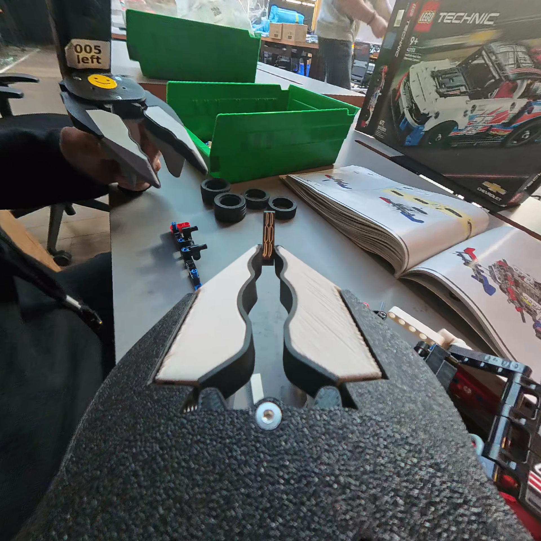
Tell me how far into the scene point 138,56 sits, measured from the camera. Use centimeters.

Depth: 49.1 centimeters.

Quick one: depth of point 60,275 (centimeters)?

About 30.8 centimeters from the camera.

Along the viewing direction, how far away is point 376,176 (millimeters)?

Depth: 432 millimeters.

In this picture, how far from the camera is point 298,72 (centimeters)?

Looks like 327.9 centimeters.

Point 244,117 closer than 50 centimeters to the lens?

yes

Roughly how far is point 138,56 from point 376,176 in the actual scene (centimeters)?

About 56.7 centimeters apart.

